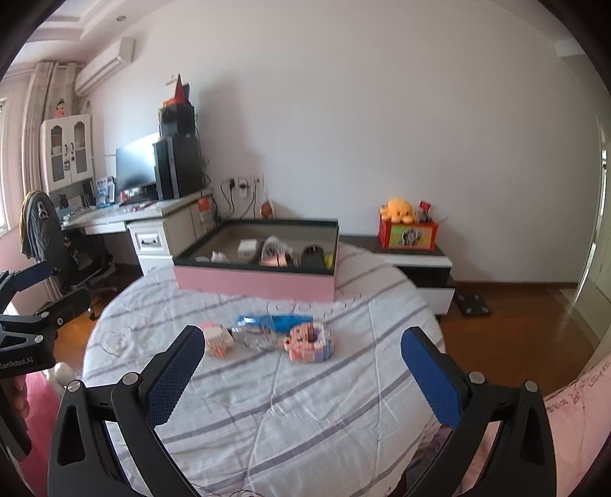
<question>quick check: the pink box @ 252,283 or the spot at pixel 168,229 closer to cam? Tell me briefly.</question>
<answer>The pink box @ 252,283 is closer to the camera.</answer>
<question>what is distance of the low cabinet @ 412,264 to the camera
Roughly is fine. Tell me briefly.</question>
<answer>110 centimeters or so.</answer>
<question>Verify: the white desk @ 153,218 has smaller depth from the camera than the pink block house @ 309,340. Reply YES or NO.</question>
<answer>NO</answer>
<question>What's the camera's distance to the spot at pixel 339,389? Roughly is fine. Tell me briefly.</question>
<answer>Approximately 21 centimeters.</answer>
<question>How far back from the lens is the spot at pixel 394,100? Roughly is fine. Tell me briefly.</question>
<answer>Roughly 108 centimeters from the viewpoint.</answer>
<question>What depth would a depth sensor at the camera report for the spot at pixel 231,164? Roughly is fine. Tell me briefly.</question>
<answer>The depth is 138 centimeters.</answer>
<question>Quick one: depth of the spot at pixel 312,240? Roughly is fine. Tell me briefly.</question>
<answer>The depth is 55 centimeters.</answer>
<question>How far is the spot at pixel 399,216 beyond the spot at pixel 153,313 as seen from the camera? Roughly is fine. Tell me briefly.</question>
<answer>Approximately 86 centimeters.</answer>
